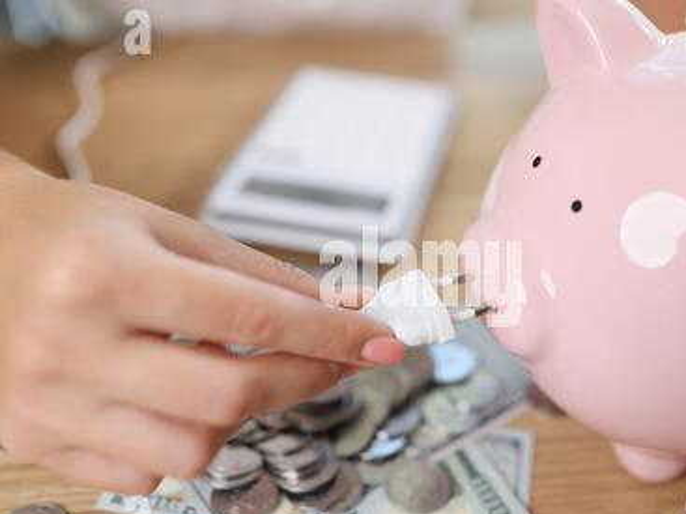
For this image, determine the depth of the white calculator @ (337, 163). Tell me briefly.
=> 79.5 cm or so.
please estimate depth for the white electrical plug @ (412, 311)
Tell me briefly.
=> Roughly 55.9 cm.
Is the width of the white electrical plug @ (412, 311) above 2 cm? (yes/no)
=> Yes
Give me the direct distance from the white electrical plug @ (412, 311) to the white calculator @ (337, 163). Answer in a sentence.
=> That's roughly 25.3 cm.
